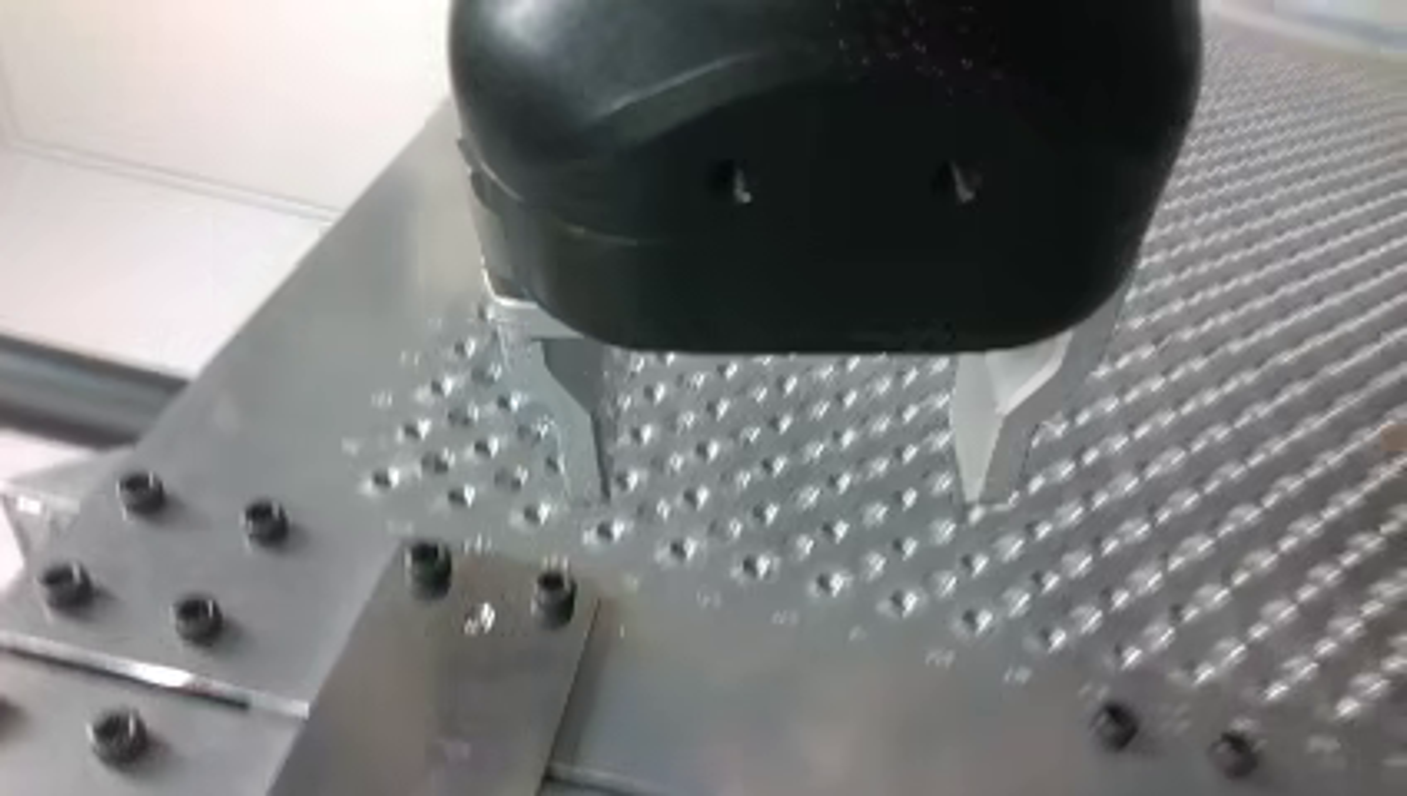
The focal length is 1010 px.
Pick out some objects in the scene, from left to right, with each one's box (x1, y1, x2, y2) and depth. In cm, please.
metal bracket plate: [0, 657, 299, 796], 20.3 cm
metal bracket plate: [0, 478, 395, 716], 23.0 cm
black bolt: [37, 561, 93, 610], 22.1 cm
black bolt: [86, 710, 149, 766], 20.1 cm
black bolt: [116, 471, 166, 514], 24.3 cm
black bolt: [173, 594, 222, 643], 22.0 cm
black bolt: [242, 501, 289, 547], 24.3 cm
metal bracket plate: [272, 554, 597, 796], 21.9 cm
black bolt: [405, 541, 451, 590], 23.6 cm
black bolt: [534, 567, 577, 627], 24.3 cm
black bolt: [1092, 703, 1138, 750], 24.4 cm
black bolt: [1208, 730, 1258, 779], 24.6 cm

